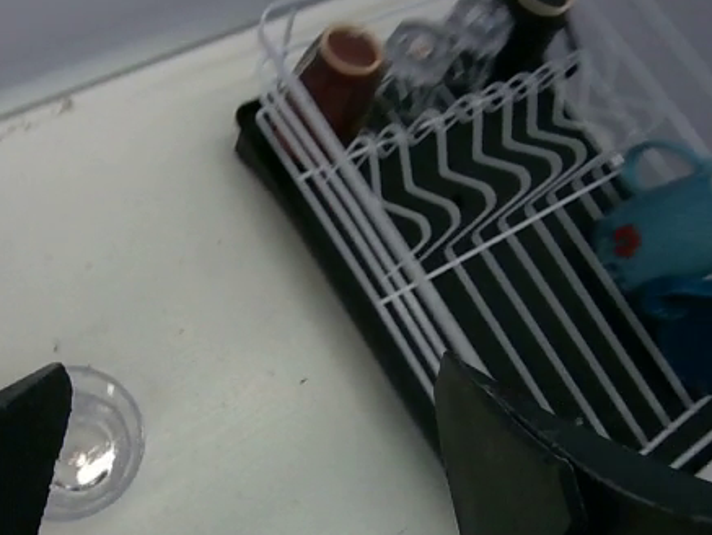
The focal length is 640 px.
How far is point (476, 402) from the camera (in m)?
0.13
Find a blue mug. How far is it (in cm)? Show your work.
Pixel: (688, 225)
Opposite edges: (674, 276), (708, 157)
Apparent size = √((708 − 674)² + (276 − 157)²) = 124 px
Physical size ≈ 8.7 cm
Distance = focal length × physical size / apparent size = 640 × 8.7 / 124 = 44.9 cm
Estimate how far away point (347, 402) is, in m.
0.48
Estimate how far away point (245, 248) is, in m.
0.50
